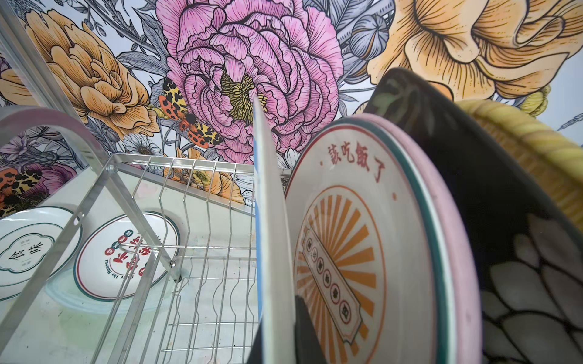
(1) closest to cam between the spot at pixel (165,112) and the spot at pixel (484,126)?
Solution: the spot at pixel (484,126)
(2) what is distance of the spot at pixel (492,67) to the camera
(in centimetres) Spell it out.
Solution: twenty-seven centimetres
(3) The spot at pixel (139,296) — depth? (in centimetres) Spell it out.
Solution: thirty-one centimetres
(4) Distance from camera to the spot at pixel (451,126) minus distance to the spot at pixel (441,261): what is it? (in centimetres) Spell it out.
Solution: three centimetres
(5) How far away does the spot at pixel (67,21) sit from the point where this was shot? (in centimetres) Spell it out.
Solution: thirty-seven centimetres
